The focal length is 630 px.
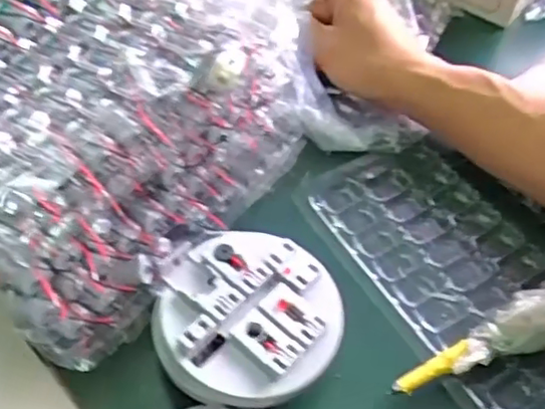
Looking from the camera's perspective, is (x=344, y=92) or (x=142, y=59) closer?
(x=142, y=59)

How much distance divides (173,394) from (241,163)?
0.583 ft

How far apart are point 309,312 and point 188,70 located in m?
0.16

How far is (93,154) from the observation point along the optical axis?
0.35 m

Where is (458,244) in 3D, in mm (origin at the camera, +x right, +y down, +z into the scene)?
(132, 30, 454)

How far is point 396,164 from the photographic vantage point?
1.646 feet

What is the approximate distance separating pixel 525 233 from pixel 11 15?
37.5 centimetres

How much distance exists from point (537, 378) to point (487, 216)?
0.419 feet

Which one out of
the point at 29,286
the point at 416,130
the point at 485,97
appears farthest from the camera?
the point at 416,130

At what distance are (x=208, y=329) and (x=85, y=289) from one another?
0.08 metres

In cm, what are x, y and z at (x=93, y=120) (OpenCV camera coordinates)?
(-10.0, -4.6, 35.0)

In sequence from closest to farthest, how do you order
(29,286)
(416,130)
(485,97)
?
(29,286) < (485,97) < (416,130)

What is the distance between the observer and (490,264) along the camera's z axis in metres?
0.44

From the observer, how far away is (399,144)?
51.4cm

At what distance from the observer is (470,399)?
37.9 centimetres

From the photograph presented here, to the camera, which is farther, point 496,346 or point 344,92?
point 344,92

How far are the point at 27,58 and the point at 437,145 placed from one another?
0.31 meters

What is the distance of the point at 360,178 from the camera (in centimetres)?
48.8

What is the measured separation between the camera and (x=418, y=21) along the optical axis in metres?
0.58

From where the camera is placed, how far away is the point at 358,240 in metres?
0.45

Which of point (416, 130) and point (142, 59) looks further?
point (416, 130)

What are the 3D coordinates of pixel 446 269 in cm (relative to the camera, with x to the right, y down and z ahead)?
(12.0, 4.6, 43.9)

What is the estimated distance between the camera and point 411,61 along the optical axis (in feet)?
1.58
